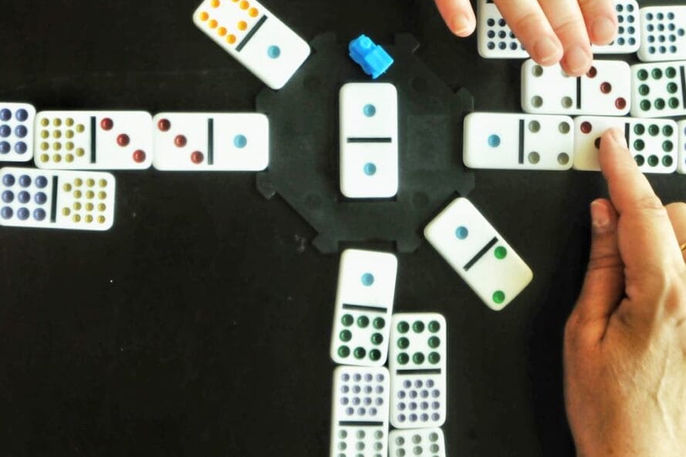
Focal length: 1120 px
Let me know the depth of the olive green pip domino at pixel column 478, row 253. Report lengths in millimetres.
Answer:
about 492 mm
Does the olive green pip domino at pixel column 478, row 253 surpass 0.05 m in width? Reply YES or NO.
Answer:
NO
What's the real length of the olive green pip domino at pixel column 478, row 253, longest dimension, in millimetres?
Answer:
about 49 mm
